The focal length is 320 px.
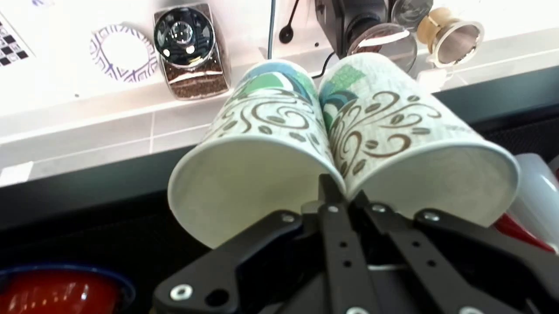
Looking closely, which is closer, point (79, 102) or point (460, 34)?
point (460, 34)

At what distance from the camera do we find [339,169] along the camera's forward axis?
15.7 cm

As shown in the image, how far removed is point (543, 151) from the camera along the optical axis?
0.320 metres

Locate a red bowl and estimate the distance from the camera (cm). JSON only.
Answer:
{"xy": [60, 292], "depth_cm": 27.6}

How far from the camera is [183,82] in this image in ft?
2.383

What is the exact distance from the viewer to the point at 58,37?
0.769 meters

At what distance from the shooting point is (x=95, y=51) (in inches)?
31.52

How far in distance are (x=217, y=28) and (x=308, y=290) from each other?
29.56 inches

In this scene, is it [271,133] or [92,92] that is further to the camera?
[92,92]

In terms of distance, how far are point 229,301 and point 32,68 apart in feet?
3.222

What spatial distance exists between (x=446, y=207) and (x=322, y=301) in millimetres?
111

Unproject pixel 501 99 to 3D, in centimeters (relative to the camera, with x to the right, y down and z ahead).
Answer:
(19.6, -5.4, 28.7)

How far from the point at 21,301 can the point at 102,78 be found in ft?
2.396

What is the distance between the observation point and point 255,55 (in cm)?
88.1

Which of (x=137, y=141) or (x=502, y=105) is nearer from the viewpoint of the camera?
(x=502, y=105)

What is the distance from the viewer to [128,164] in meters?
0.275

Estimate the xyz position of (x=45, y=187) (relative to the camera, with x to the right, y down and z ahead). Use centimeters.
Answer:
(-19.7, 2.3, 26.8)

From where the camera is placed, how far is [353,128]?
165 millimetres
